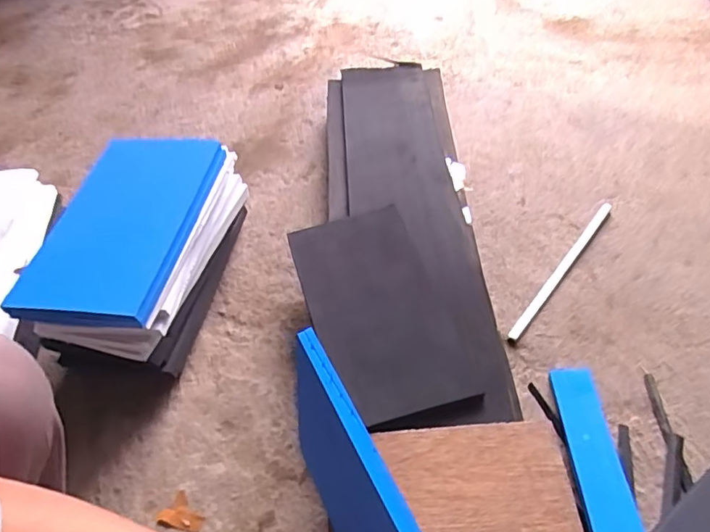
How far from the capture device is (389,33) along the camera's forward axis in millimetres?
1181

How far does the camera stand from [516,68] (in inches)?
42.22

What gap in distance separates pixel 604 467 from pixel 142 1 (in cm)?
144.5

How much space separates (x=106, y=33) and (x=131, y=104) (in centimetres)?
37.1

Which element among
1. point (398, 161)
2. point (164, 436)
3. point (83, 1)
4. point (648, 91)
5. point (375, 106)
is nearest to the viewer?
point (164, 436)

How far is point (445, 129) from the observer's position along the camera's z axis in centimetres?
88.7

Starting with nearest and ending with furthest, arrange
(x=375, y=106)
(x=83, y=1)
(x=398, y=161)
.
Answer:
(x=398, y=161) < (x=375, y=106) < (x=83, y=1)

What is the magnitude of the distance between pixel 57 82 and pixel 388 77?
2.391 ft

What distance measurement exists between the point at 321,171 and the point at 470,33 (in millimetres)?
554

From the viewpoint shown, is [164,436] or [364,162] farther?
[364,162]

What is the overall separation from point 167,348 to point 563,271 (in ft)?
1.71

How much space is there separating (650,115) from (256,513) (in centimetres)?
91.8

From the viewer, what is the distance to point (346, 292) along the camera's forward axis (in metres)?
0.65

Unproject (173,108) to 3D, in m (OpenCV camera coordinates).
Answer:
(-0.353, -0.307, 1.023)

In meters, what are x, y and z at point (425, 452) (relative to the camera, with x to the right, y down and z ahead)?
(0.069, 0.183, 0.524)

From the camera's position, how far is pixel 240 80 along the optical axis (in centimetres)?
110.1

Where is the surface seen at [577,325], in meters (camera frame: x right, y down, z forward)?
(0.280, 0.075, 0.677)

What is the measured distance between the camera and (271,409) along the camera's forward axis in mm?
628

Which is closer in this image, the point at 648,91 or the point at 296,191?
the point at 296,191

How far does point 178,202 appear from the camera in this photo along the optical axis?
640 millimetres

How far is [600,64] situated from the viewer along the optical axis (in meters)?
1.08

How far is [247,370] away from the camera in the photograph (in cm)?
66.2

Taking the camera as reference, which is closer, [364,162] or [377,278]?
[377,278]
